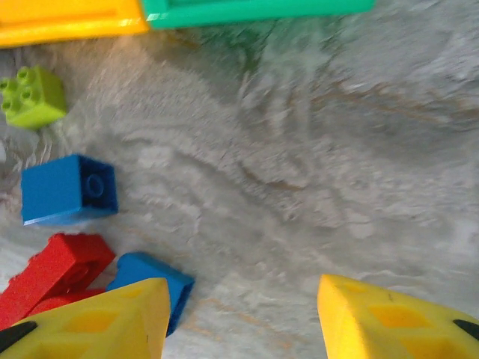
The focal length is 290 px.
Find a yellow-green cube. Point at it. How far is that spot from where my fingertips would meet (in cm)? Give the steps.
Where the fingertips would meet: pixel (243, 290), depth ≈ 9.3 cm
Yellow-green cube: pixel (31, 96), depth ≈ 18.5 cm
Ahead = object depth - fingertip depth = 18.5 - 9.3 = 9.2 cm
Right of the fingertips ≈ -13.5 cm
Down from the fingertips ≈ -8.9 cm
Distance = sqrt(ahead^2 + right^2 + down^2) = sqrt(9.2^2 + (-13.5)^2 + (-8.9)^2) = 18.6 cm
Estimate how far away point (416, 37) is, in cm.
15.8
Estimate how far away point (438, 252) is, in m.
0.137
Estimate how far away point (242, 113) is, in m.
0.174
